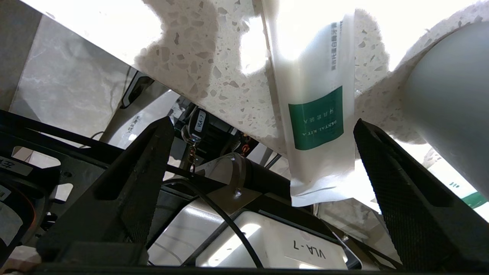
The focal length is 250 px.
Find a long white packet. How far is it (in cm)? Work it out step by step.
Pixel: (316, 115)
Edge pixels: (279, 103), (353, 92)
Apparent size = √((353 - 279)² + (103 - 92)²) = 75 px
Physical size ≈ 3.7 cm
Depth = focal length · physical size / apparent size = 250 · 3.7 / 75 = 12.3 cm
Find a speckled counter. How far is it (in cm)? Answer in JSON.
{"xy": [213, 76], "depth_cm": 11.3}
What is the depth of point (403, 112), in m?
0.136
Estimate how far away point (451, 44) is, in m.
0.108
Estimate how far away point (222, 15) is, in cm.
9.9
